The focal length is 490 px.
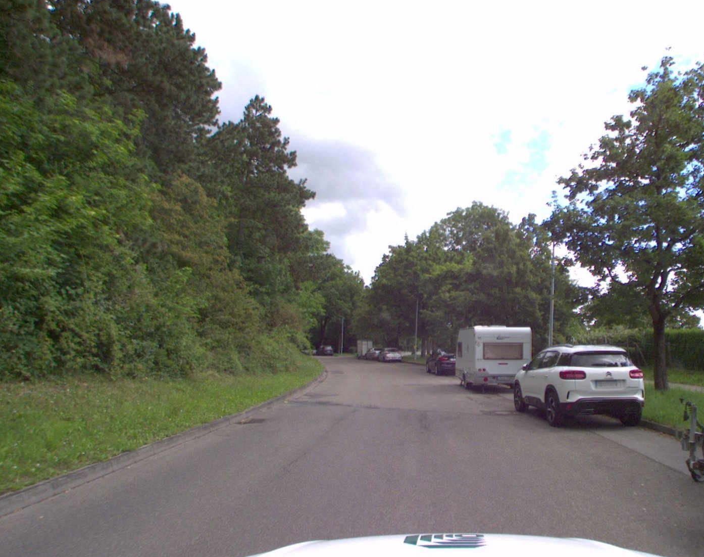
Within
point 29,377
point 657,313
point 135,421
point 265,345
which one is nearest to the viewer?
point 135,421

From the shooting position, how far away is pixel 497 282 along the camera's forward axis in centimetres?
2772

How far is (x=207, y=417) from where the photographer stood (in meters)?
10.1

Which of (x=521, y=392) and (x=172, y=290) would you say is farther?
(x=172, y=290)

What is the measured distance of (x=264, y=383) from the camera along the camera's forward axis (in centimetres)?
1718

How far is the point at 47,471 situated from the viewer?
6.00 m

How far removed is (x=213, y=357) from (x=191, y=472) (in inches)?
409

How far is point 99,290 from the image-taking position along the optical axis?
409 inches

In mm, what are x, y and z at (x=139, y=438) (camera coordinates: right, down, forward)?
(-3160, 2452, 7914)

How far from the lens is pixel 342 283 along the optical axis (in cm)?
8181

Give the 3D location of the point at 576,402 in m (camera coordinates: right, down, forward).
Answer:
(4.36, 2.32, 8.66)

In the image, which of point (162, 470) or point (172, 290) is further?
point (172, 290)

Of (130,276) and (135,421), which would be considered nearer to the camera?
(135,421)

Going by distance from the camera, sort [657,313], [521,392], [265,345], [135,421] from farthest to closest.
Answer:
[265,345]
[657,313]
[521,392]
[135,421]

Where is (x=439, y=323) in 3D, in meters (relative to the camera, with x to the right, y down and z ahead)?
(7.87, 3.85, 41.97)

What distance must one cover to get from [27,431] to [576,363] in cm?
888

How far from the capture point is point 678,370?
880 inches

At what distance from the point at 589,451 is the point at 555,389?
2.71 m

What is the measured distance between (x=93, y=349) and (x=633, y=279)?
545 inches

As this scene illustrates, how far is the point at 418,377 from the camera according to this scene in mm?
26856

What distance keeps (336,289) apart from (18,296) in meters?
70.6

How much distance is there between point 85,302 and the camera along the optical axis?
34.1 ft

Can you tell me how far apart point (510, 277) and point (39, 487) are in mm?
23507
